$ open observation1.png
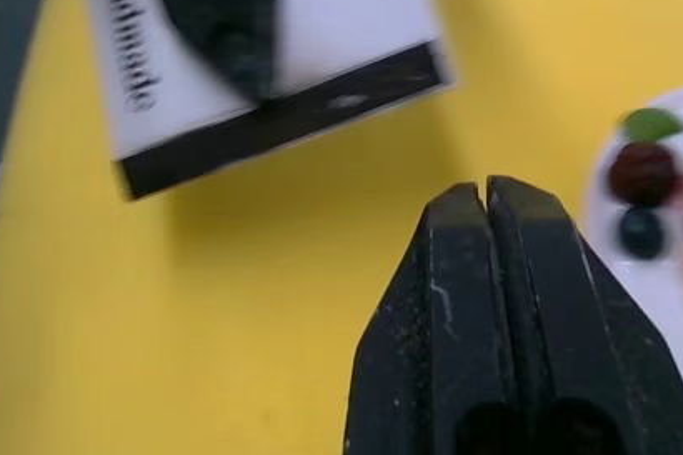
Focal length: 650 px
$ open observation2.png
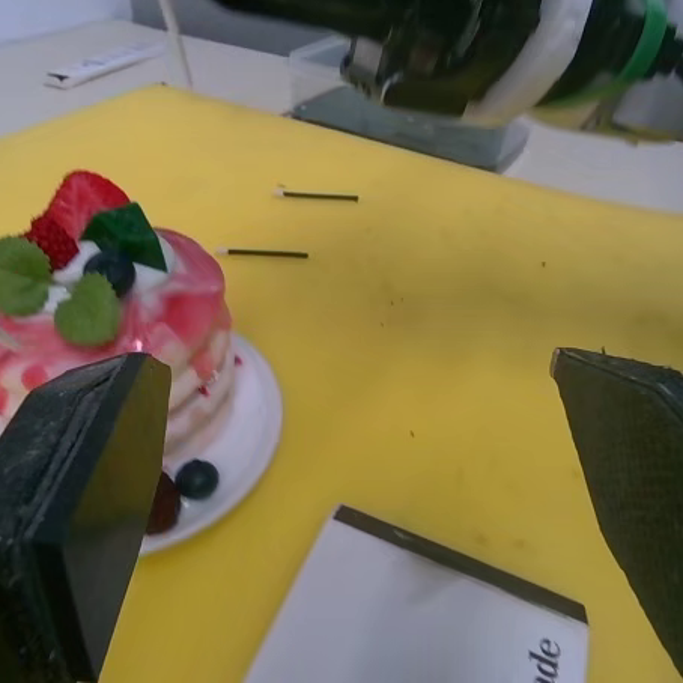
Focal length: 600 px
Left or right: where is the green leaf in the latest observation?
left
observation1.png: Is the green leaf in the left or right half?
right
